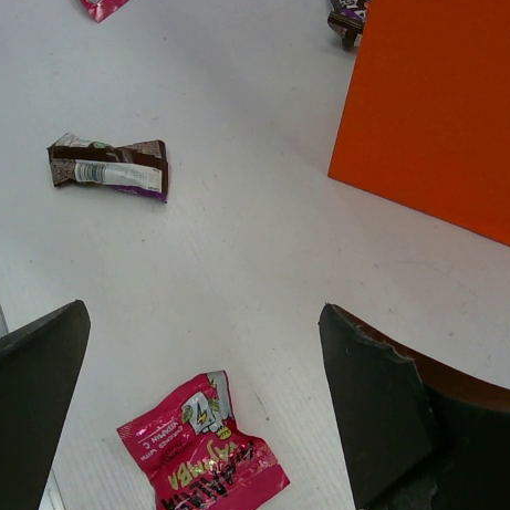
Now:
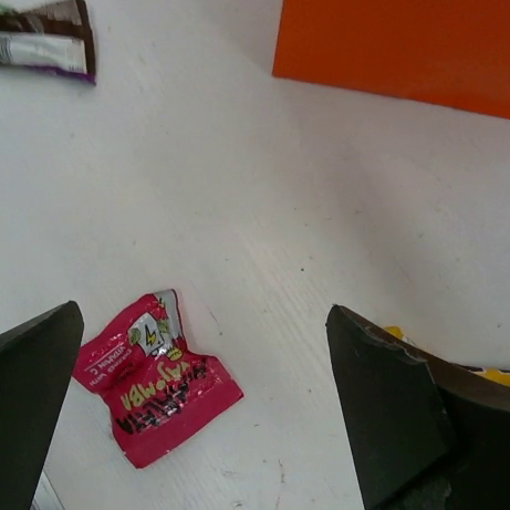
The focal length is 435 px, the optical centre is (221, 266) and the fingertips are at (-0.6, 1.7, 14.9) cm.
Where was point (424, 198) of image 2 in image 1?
[450, 301]
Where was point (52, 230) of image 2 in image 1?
[118, 316]
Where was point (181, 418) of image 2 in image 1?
[227, 503]
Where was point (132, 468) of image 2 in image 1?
out of view
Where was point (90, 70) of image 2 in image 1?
[163, 191]
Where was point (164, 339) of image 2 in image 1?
[215, 417]
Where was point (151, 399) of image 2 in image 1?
[198, 479]
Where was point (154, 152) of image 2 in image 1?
[211, 255]
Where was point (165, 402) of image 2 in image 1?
[212, 483]
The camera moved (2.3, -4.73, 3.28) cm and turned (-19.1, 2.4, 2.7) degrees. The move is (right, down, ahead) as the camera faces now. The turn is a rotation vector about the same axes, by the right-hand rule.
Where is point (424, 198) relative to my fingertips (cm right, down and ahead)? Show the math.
In image 1: (450, 301)
Lens distortion: small
Without the rotation = (450, 301) rotated by (19.1, -2.4, -2.7) degrees = (432, 144)
Shift in y = 144 - 198 = -54 px
Pixels from centre = 144 - 266 = -122 px
Depth = (focal length * move down - pixels from centre * move ahead) / shift = (435 * (-4.73) - (-122) * 3.28) / (-54) = (-2057.55 - (-400.16)) / (-54) = -1657.39 / (-54) = 30.7 cm
Right of the camera = (x - centre x) * depth / focal length = (424 - 221) * 30.7 / 435 = 14.3 cm
Down from the camera = (y - centre y) * depth / focal length = (198 - 266) * 30.7 / 435 = -4.8 cm
Offset = (right, down, depth) - fingertips = (14.3, -4.8, 30.7) - (-0.6, 1.7, 14.9) = (14.9, -6.5, 15.8) cm
Between the fingers? no
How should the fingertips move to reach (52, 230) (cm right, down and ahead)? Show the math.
In image 1: (118, 316)
Lens distortion: small
Without the rotation = (118, 316) rotated by (19.1, -2.4, -2.7) degrees = (96, 174)
Shift in y = 174 - 230 = -56 px
Pixels from centre = 174 - 266 = -92 px
Depth = (focal length * move down - pixels from centre * move ahead) / shift = (435 * (-4.73) - (-92) * 3.28) / (-56) = (-2057.55 - (-301.76)) / (-56) = -1755.79 / (-56) = 31.4 cm
Right of the camera = (x - centre x) * depth / focal length = (52 - 221) * 31.4 / 435 = -12.2 cm
Down from the camera = (y - centre y) * depth / focal length = (230 - 266) * 31.4 / 435 = -2.6 cm
Offset = (right, down, depth) - fingertips = (-12.2, -2.6, 31.4) - (-0.6, 1.7, 14.9) = (-11.6, -4.3, 16.5) cm
Between the fingers? no
